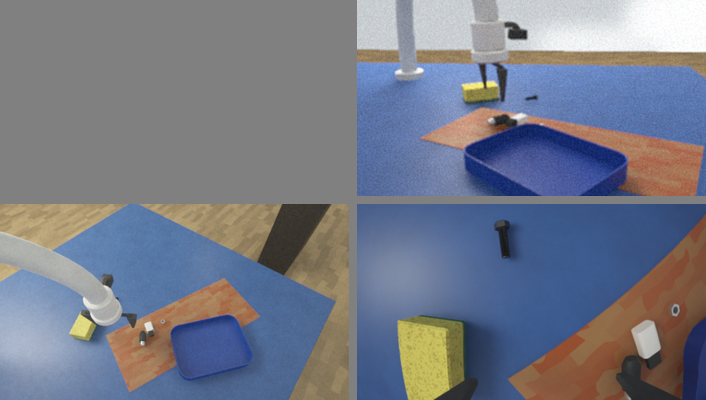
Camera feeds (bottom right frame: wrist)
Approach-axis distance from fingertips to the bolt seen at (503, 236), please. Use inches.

1.4 inches

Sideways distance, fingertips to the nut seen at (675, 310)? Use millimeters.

Right by 148 millimeters

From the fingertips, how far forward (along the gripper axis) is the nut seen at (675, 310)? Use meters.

0.037 meters

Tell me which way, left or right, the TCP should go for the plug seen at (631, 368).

Right

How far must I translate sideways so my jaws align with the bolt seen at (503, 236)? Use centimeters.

Left by 3.8 centimeters

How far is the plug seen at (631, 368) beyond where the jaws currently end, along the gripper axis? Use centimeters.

1.9 centimeters

